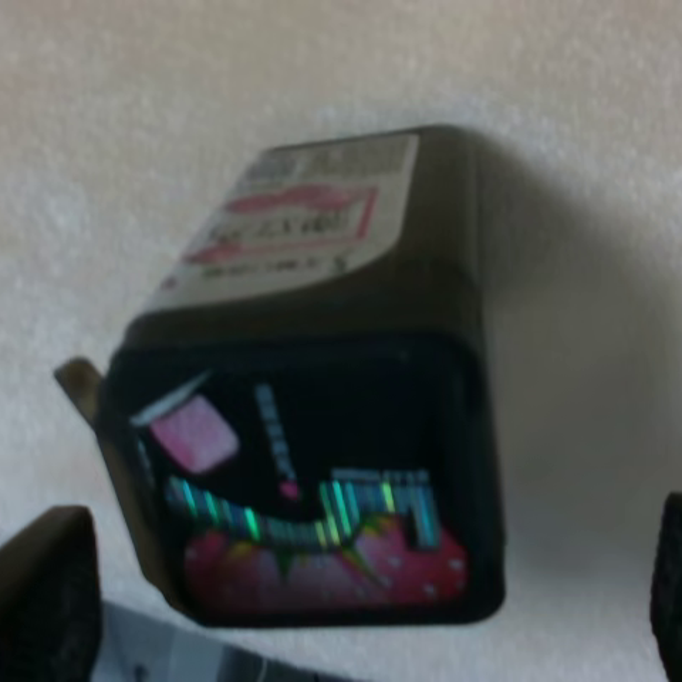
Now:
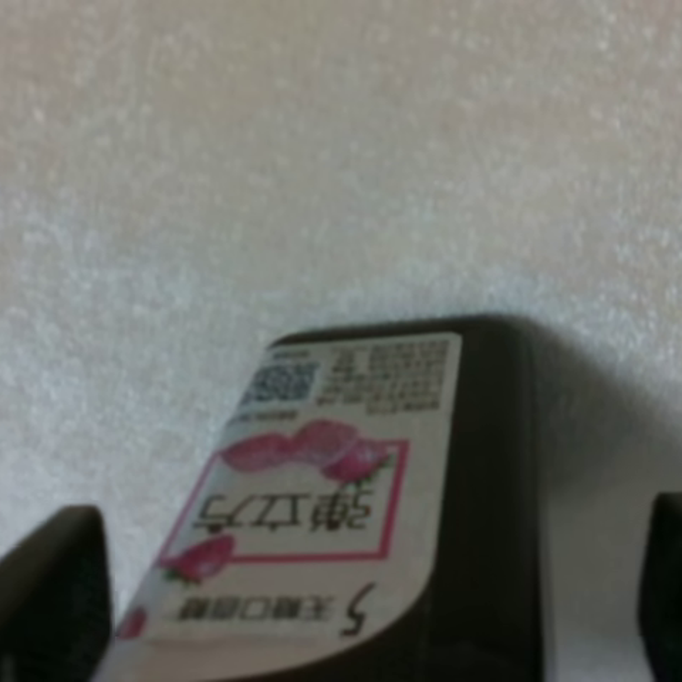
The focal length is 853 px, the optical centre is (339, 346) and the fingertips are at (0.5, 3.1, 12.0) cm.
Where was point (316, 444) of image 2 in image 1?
[300, 195]
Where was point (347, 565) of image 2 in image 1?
[331, 244]
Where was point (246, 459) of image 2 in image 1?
[244, 208]
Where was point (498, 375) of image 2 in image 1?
[448, 154]
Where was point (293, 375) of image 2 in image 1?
[278, 166]
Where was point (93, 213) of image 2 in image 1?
[99, 41]
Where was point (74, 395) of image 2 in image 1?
[80, 220]
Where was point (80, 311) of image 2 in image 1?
[85, 138]
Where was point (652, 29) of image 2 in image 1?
out of view
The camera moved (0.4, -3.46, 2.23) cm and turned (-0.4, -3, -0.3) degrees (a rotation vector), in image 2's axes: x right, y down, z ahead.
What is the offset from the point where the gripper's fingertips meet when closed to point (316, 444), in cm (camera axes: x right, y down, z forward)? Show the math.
Match in image 1: (300, 195)
Lens distortion: small
With the camera's turn undone = (300, 195) rotated by (0.4, 3, 0.3) degrees = (345, 189)
Parallax in y = 189 - 444 = -255 px
Pixels from centre = 189 - 346 = -157 px
Depth = (focal length * move down - pixels from centre * move ahead) / parallax = (853 * (-3.46) - (-157) * 2.23) / (-255) = (-2951.38 - (-350.11)) / (-255) = -2601.27 / (-255) = 10.2 cm
Right of the camera = (x - centre x) * depth / focal length = (316 - 339) * 10.2 / 853 = -0.3 cm
Down from the camera = (y - centre y) * depth / focal length = (444 - 346) * 10.2 / 853 = 1.2 cm
From the fingertips = (right, down, depth) - fingertips = (-0.3, 1.2, 10.2) - (0.5, 3.1, 12.0) = (-0.8, -1.9, -1.8) cm
Would the fingertips close on that exact spot? no
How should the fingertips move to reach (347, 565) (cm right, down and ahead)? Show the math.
Match in image 1: (331, 244)
Lens distortion: small
With the camera's turn undone = (331, 244) rotated by (0.4, 3, 0.3) degrees = (376, 238)
Parallax in y = 238 - 565 = -327 px
Pixels from centre = 238 - 346 = -108 px
Depth = (focal length * move down - pixels from centre * move ahead) / parallax = (853 * (-3.46) - (-108) * 2.23) / (-327) = (-2951.38 - (-240.84)) / (-327) = -2710.54 / (-327) = 8.3 cm
Right of the camera = (x - centre x) * depth / focal length = (347 - 339) * 8.3 / 853 = 0.1 cm
Down from the camera = (y - centre y) * depth / focal length = (565 - 346) * 8.3 / 853 = 2.1 cm
From the fingertips = (right, down, depth) - fingertips = (0.1, 2.1, 8.3) - (0.5, 3.1, 12.0) = (-0.4, -1.0, -3.7) cm
Would the fingertips close on that exact spot? no
